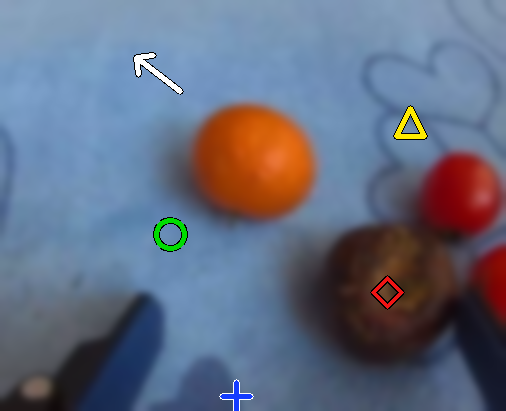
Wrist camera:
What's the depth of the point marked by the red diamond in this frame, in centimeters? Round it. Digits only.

11

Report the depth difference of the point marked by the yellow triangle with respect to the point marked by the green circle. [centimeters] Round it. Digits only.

3

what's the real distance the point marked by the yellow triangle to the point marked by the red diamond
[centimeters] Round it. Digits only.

9

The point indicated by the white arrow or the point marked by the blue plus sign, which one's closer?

point marked by the blue plus sign

